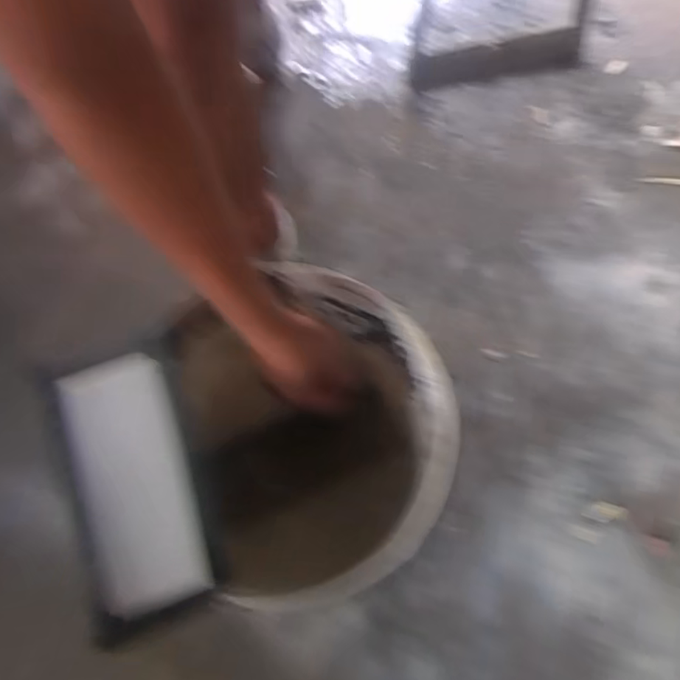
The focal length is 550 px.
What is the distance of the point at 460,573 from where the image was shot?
2.422 feet

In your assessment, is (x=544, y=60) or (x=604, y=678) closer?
(x=604, y=678)

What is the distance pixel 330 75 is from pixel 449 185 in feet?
1.260

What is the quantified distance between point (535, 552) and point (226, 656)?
421 mm

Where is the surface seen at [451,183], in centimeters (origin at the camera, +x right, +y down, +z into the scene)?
(21.0, -29.5, 103.5)

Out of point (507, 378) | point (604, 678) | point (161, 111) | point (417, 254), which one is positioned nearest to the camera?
point (161, 111)

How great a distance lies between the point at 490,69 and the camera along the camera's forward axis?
3.816 ft

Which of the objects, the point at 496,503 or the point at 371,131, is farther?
the point at 371,131

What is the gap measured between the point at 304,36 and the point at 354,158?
0.393 metres

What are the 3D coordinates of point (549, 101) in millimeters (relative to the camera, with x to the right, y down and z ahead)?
(424, -484, 1116)

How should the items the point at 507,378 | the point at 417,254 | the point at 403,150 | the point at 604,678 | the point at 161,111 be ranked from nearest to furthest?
the point at 161,111, the point at 604,678, the point at 507,378, the point at 417,254, the point at 403,150

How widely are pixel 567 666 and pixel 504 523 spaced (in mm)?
178

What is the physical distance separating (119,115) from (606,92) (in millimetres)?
1081

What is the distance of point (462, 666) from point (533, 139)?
0.924 meters

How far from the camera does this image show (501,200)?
1.014 meters

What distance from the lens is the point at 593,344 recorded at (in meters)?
0.855

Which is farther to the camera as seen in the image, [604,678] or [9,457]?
[9,457]

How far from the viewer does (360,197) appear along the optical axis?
101.6cm

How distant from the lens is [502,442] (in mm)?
804

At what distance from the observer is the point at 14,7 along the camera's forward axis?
281 millimetres

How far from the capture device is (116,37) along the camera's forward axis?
319 mm

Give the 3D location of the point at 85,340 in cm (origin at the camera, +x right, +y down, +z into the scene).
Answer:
(-41.7, 0.1, 89.9)

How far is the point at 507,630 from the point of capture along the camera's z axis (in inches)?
27.47
